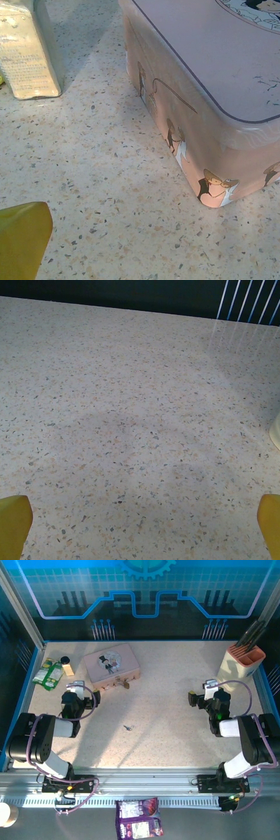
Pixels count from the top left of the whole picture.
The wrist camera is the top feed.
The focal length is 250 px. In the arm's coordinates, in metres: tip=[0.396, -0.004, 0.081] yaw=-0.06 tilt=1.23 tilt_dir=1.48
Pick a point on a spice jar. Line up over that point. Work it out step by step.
Spice jar: pixel (17, 36)
Spot straight below the gripper: (164, 266)
Error right in the image: about -0.114 m
Error up in the image: about 0.130 m
Image right, in the arm's axes = (cos(yaw), sin(yaw)) = (cos(-0.06), sin(-0.06)) = (0.998, -0.060)
Image up, in the arm's axes = (-sin(yaw), cos(yaw)) = (0.060, 0.998)
Move = error right * image right + error up * image up = -0.114 * (0.998, -0.060) + 0.130 * (0.060, 0.998) = (-0.106, 0.137) m
Goal = tip + move = (0.396, -0.004) + (-0.106, 0.137) = (0.290, 0.133) m
Distance to move = sqrt((-0.106)^2 + 0.137^2) = 0.173 m
Already lined up (within 0.02 m)? 0.173 >= 0.02, so no
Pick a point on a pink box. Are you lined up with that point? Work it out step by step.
Pink box: pixel (234, 69)
Spot straight below the gripper: (164, 266)
Error right in the image: about 0.031 m
Error up in the image: about 0.074 m
Image right, in the arm's axes = (cos(yaw), sin(yaw)) = (cos(-0.06), sin(-0.06)) = (0.998, -0.060)
Image up, in the arm's axes = (-sin(yaw), cos(yaw)) = (0.060, 0.998)
Move = error right * image right + error up * image up = 0.031 * (0.998, -0.060) + 0.074 * (0.060, 0.998) = (0.035, 0.072) m
Goal = tip + move = (0.396, -0.004) + (0.035, 0.072) = (0.431, 0.068) m
Distance to move = sqrt(0.035^2 + 0.072^2) = 0.080 m
Lined up (within 0.02 m)? 0.080 >= 0.02, so no
